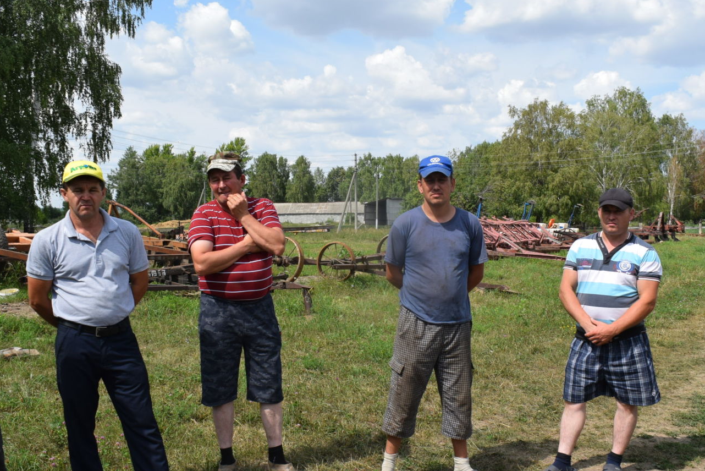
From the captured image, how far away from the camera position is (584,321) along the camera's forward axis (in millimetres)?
4188

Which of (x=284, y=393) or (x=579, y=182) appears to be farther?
(x=579, y=182)

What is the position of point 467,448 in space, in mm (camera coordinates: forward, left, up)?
(4294, -730, -1354)

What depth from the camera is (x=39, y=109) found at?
74.1ft

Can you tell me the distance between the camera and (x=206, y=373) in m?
3.91

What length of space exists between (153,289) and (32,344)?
312 cm

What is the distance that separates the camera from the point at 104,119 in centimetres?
2440

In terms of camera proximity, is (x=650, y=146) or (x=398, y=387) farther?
(x=650, y=146)

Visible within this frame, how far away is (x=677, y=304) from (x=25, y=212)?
19.4 m

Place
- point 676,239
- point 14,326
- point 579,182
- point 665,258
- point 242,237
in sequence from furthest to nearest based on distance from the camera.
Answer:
1. point 579,182
2. point 676,239
3. point 665,258
4. point 14,326
5. point 242,237

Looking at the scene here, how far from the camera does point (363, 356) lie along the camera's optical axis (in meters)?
7.37

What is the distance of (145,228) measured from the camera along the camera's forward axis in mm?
28000

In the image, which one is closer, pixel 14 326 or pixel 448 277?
pixel 448 277

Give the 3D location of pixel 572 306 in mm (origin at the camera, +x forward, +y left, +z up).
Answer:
(4277, -1387, -451)

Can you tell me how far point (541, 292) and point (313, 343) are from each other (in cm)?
573

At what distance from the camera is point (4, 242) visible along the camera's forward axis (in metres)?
11.2

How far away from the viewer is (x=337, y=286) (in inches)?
483

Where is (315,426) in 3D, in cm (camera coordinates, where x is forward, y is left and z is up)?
(511, 28, -144)

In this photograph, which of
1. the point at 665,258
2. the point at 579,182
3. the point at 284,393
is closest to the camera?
the point at 284,393

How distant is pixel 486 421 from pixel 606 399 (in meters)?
1.37

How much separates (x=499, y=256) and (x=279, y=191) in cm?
6111

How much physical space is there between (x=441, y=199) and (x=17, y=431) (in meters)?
3.35

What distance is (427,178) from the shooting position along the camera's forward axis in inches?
156
